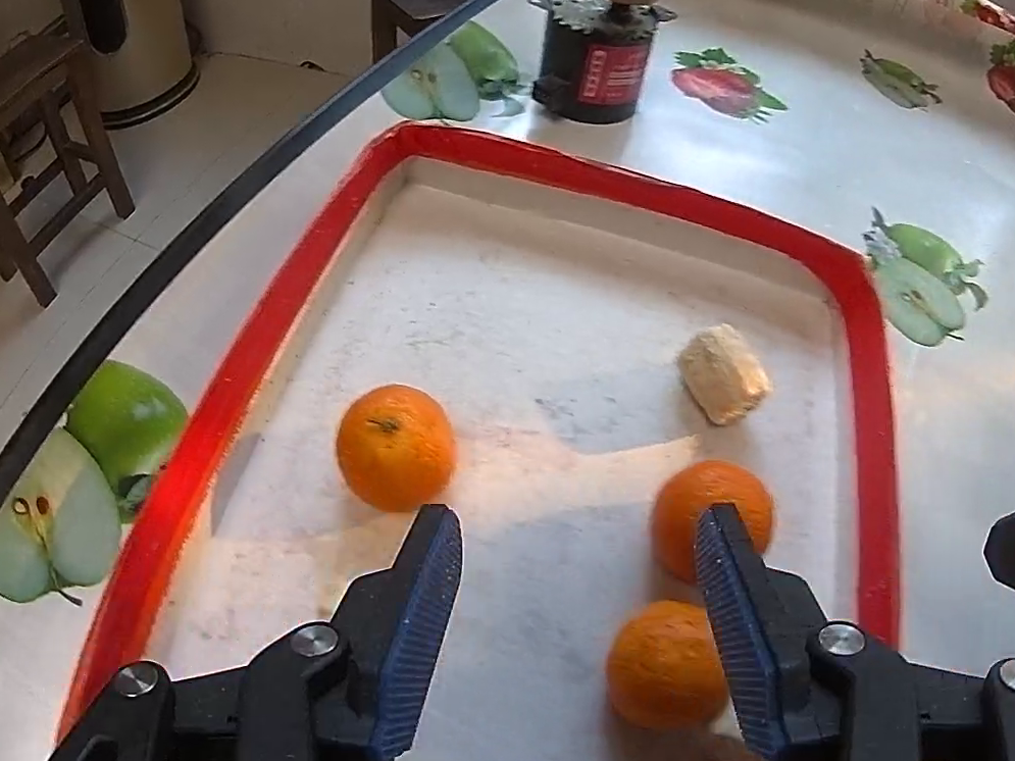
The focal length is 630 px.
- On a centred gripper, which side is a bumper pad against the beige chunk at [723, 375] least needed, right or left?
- Left
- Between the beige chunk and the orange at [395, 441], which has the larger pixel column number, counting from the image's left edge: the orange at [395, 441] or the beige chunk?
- The beige chunk
